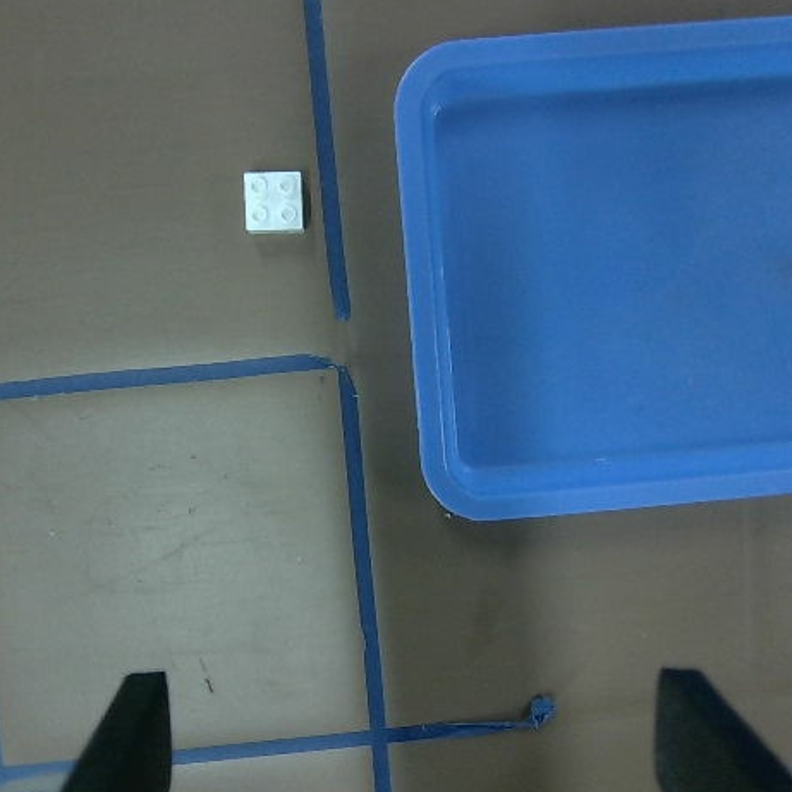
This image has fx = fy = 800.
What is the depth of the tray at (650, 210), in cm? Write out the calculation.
Physical span ~ 26.3 cm
Edge pixels: (644, 28), (680, 503)
Span in the image = sqrt((680 - 644)**2 + (503 - 28)**2) = 476 px
Depth = focal length * physical span / span in the image = 800 * 26.3 / 476 = 44.2 cm
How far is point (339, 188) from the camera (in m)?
0.467
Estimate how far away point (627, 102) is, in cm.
46.4
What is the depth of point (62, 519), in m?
0.482
